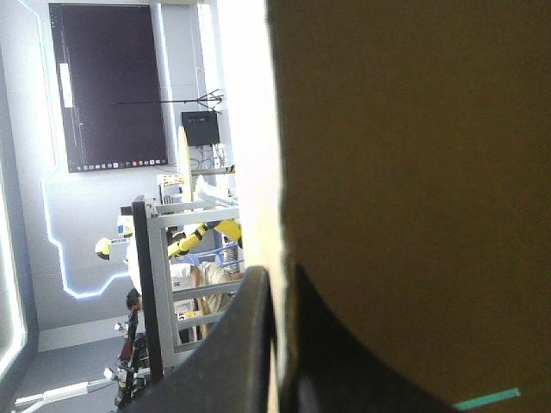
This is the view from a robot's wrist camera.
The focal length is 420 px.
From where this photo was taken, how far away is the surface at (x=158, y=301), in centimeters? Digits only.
106.9
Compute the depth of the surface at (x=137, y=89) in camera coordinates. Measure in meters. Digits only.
2.359
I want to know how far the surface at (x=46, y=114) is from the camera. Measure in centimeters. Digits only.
216.4
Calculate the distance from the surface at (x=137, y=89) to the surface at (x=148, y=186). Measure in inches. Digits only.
21.1
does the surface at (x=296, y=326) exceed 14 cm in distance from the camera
no
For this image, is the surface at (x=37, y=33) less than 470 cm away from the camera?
yes
